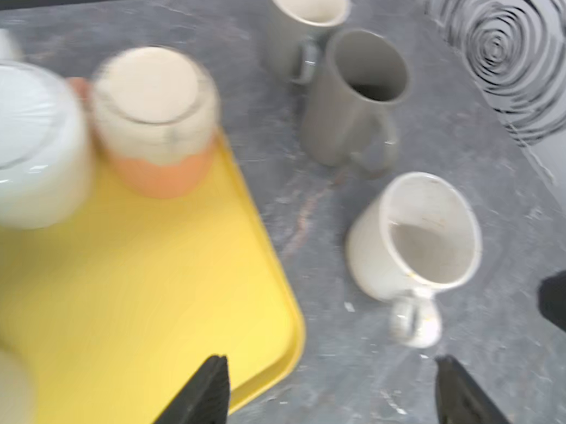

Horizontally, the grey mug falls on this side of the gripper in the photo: right
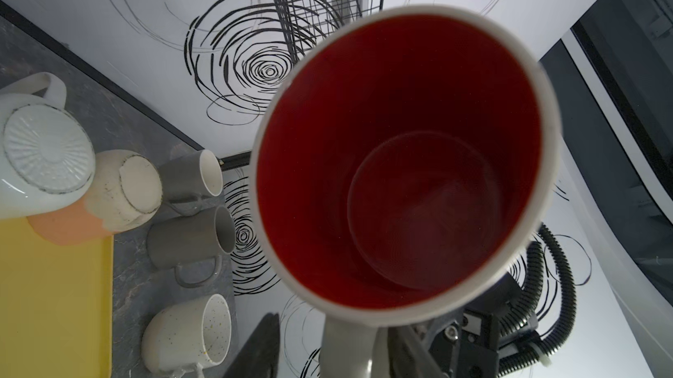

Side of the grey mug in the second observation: left.
